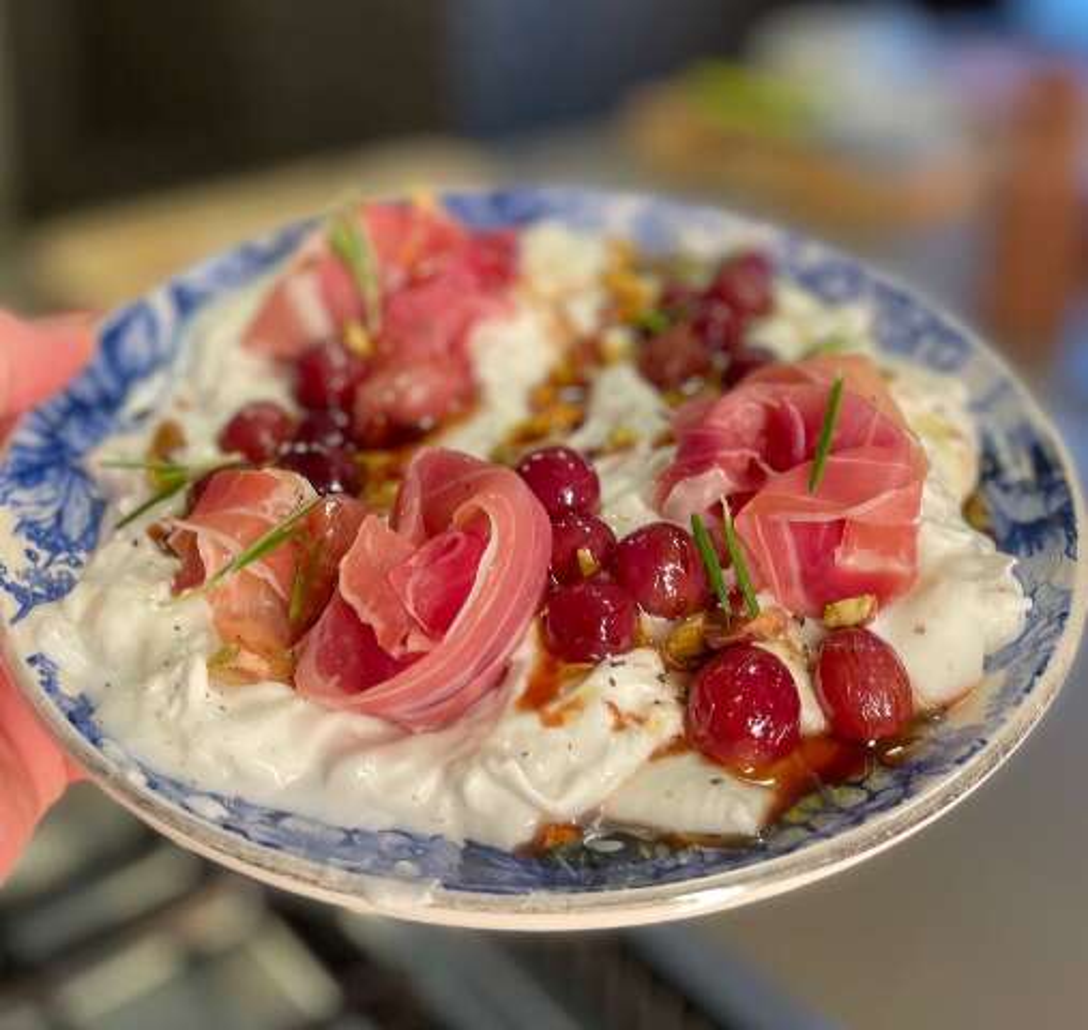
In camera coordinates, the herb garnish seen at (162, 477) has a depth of forty-three centimetres.
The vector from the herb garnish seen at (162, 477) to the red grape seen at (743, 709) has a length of thirteen centimetres.
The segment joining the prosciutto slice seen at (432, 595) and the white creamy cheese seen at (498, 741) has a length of three centimetres.
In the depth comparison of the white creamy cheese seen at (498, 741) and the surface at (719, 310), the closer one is the white creamy cheese seen at (498, 741).
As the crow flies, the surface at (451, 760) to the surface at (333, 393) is twelve centimetres.
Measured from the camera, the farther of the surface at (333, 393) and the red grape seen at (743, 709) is the surface at (333, 393).
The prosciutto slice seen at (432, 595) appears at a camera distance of thirty-eight centimetres.
